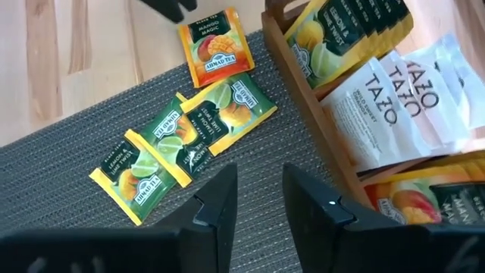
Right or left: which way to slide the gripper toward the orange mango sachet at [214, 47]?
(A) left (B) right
(A) left
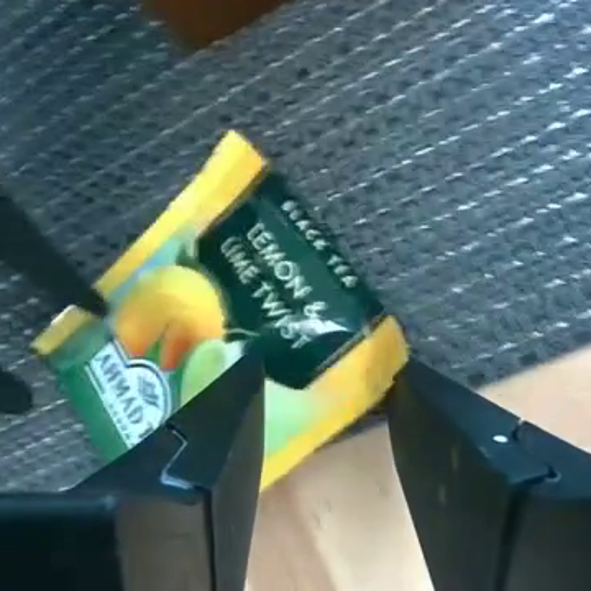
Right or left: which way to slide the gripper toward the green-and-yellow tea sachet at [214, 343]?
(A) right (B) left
(B) left
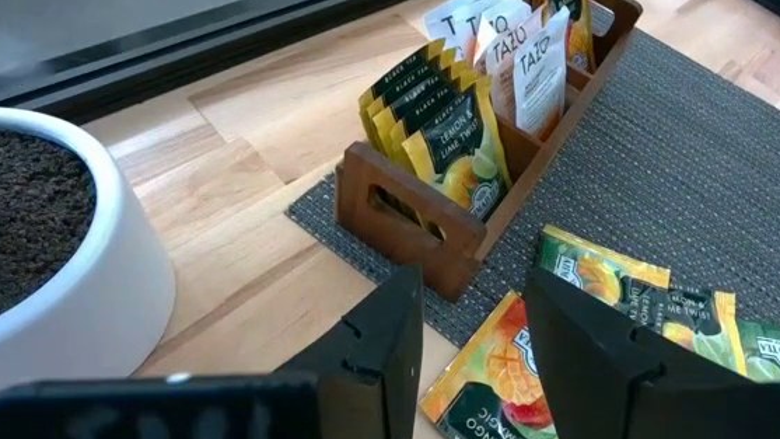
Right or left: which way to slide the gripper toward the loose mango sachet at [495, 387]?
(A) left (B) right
(B) right
